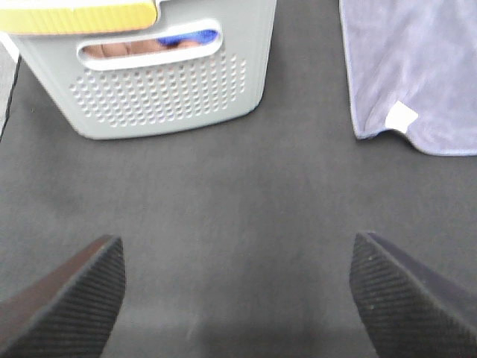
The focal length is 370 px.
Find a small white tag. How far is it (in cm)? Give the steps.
Pixel: (401, 115)
Edges: (389, 111), (408, 124)
Span in pixels = sqrt((408 - 389)**2 + (124 - 111)**2) = 23 px
Physical span ~ 2.6 cm
Depth = focal length * physical span / span in pixels = 370 * 2.6 / 23 = 41.8 cm
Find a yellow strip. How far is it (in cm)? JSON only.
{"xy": [118, 18], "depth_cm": 27.1}
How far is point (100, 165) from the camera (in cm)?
41.8
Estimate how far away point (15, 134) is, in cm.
43.7
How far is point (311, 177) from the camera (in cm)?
41.2
